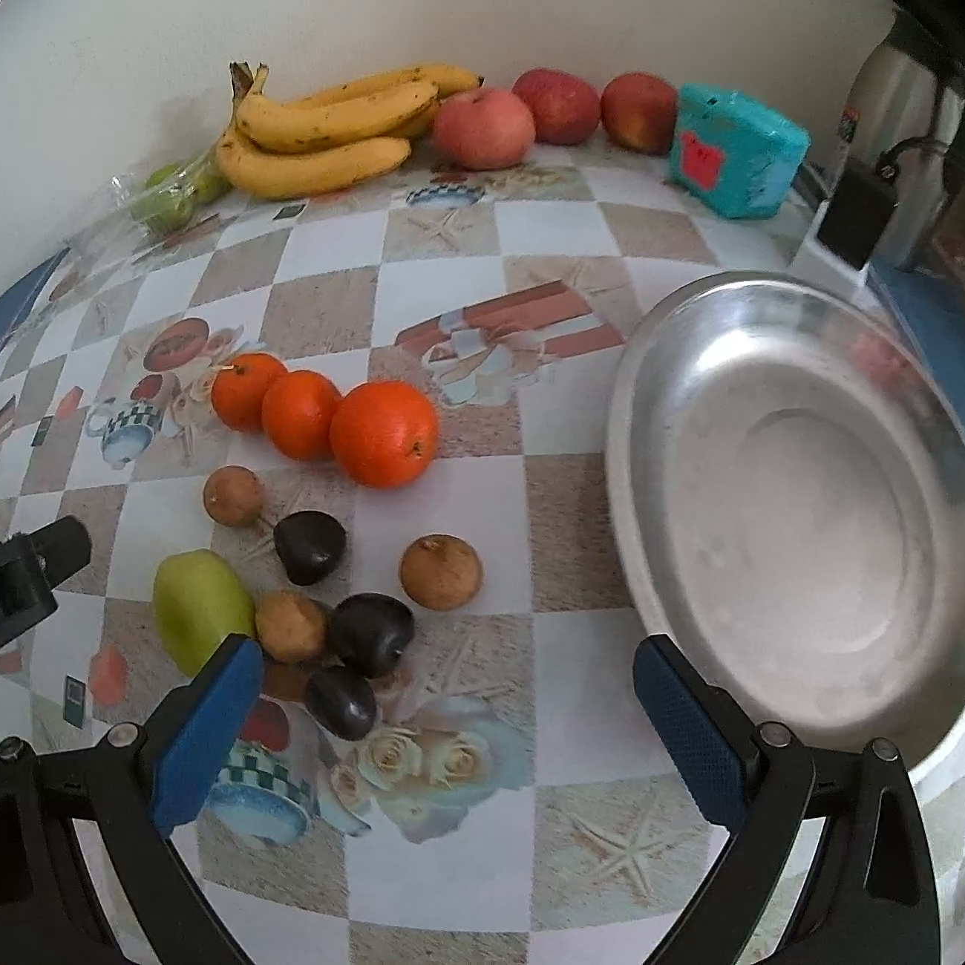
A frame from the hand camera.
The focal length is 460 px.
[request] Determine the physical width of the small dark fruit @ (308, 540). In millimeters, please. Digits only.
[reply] 26
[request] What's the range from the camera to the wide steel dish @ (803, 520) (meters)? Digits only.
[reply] 0.149
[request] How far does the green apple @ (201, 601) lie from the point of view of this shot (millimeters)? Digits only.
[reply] 135
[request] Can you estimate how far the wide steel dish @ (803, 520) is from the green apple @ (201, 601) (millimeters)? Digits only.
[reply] 236
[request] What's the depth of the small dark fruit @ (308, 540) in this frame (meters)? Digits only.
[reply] 0.153
